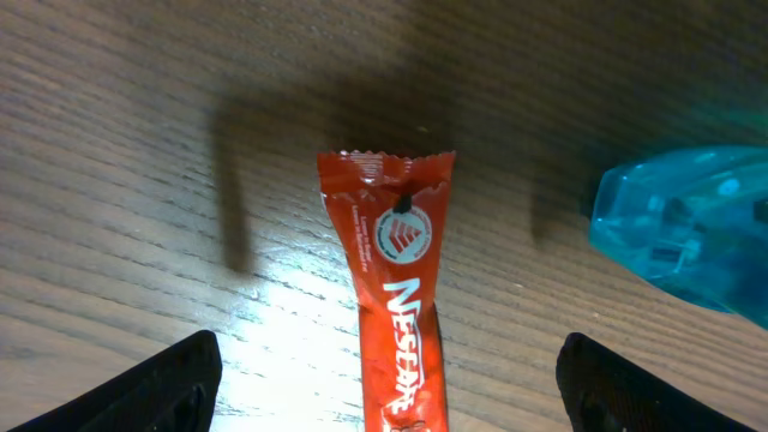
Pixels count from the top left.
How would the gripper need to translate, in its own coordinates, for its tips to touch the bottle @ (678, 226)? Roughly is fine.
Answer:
7 centimetres right, then 3 centimetres up, then 1 centimetre forward.
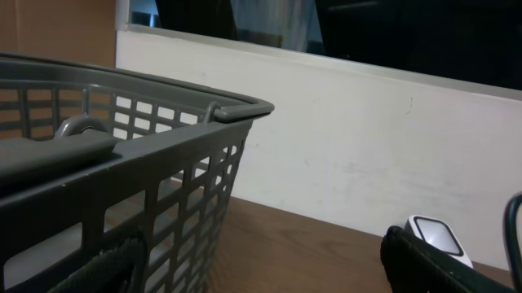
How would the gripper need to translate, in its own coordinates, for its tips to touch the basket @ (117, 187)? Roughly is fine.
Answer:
5 centimetres left, then 2 centimetres up, then 0 centimetres forward.
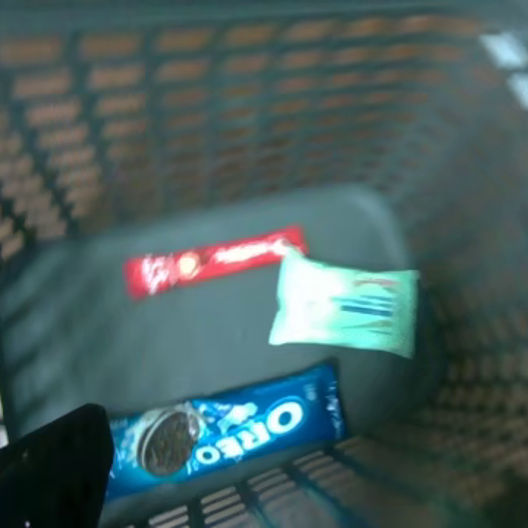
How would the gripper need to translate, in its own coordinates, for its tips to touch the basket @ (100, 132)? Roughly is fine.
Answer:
14 centimetres left, then 2 centimetres up, then 21 centimetres forward.
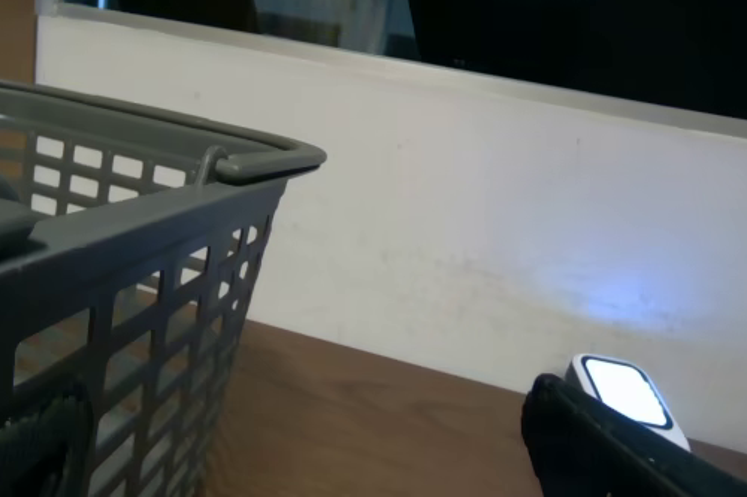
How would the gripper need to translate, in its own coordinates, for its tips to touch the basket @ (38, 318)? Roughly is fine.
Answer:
5 centimetres left, then 2 centimetres up, then 0 centimetres forward.
